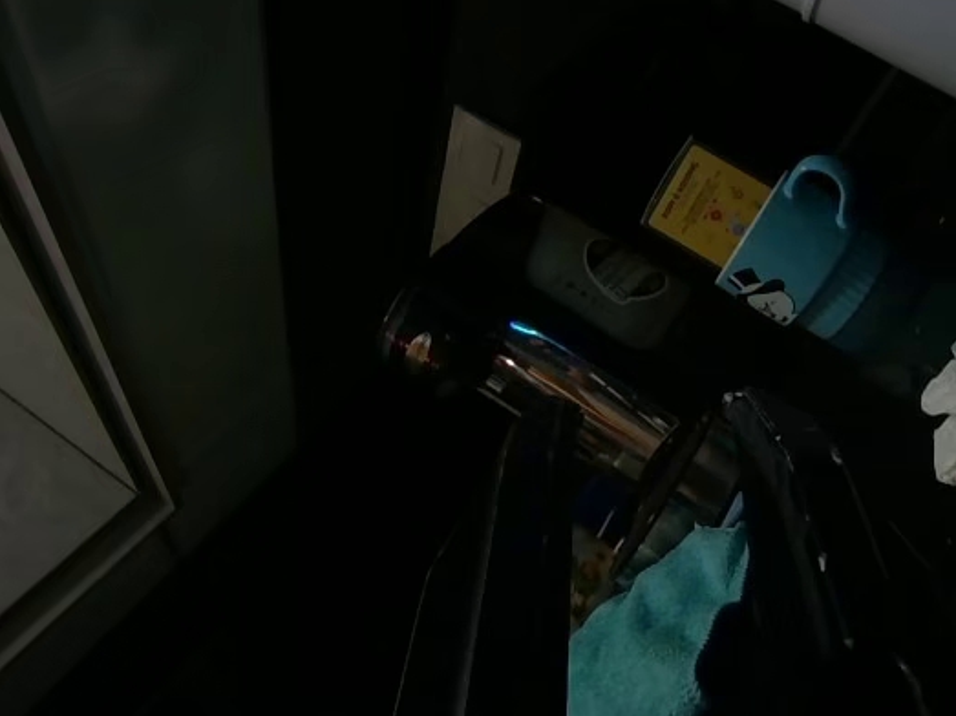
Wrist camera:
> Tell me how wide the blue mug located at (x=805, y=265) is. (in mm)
83
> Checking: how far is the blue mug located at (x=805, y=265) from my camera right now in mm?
457
